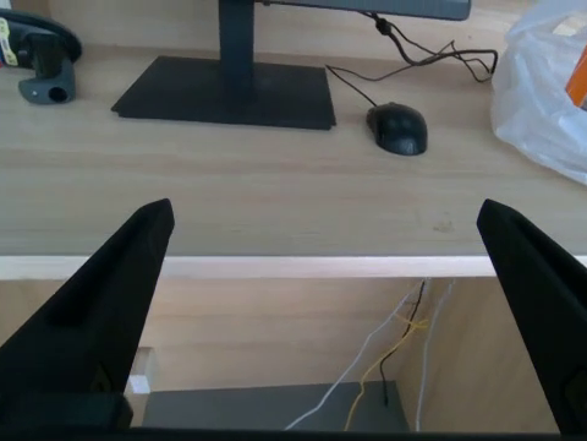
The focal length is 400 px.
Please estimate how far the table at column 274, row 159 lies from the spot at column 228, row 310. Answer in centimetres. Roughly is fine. 65 cm
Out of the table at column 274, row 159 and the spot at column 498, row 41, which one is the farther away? the spot at column 498, row 41
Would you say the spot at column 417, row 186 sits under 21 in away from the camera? yes
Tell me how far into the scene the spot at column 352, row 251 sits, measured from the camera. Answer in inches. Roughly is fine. 10 in
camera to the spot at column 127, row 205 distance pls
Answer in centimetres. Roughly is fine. 29 cm
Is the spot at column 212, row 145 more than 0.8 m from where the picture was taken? no
